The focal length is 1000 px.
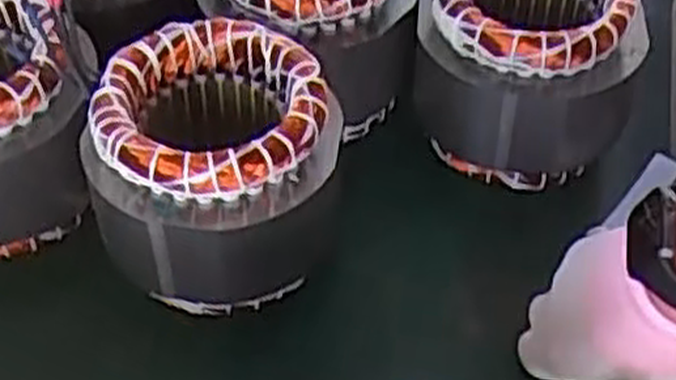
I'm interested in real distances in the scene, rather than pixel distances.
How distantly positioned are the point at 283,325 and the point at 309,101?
5.87 inches

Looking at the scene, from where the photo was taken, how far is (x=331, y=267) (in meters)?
0.625

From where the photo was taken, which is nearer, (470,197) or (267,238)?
(267,238)

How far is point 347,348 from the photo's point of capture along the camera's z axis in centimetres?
61.7

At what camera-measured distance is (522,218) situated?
696 mm

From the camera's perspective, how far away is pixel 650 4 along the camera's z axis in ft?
2.788

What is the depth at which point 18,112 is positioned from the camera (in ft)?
1.883

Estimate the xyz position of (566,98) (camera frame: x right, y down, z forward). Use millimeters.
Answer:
(143, -57, 624)

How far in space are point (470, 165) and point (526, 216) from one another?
0.176 ft

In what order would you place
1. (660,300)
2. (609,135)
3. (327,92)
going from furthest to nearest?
1. (609,135)
2. (327,92)
3. (660,300)

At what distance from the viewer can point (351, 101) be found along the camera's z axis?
0.691 meters

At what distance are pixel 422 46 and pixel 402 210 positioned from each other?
0.111 meters

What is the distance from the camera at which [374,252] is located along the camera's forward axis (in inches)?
25.26

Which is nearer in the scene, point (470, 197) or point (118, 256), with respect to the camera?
point (118, 256)

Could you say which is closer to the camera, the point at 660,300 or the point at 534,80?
the point at 660,300

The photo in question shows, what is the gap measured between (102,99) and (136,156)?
0.157 ft

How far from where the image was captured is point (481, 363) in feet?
2.012

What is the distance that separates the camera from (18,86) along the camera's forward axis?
56.2cm

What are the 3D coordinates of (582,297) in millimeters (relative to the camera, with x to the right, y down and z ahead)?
(134, 59, 550)

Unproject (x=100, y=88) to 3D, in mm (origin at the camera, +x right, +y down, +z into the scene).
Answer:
(-135, -58, 562)

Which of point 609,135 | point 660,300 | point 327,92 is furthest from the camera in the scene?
point 609,135

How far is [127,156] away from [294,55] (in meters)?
0.112

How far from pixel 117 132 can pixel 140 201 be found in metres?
0.042
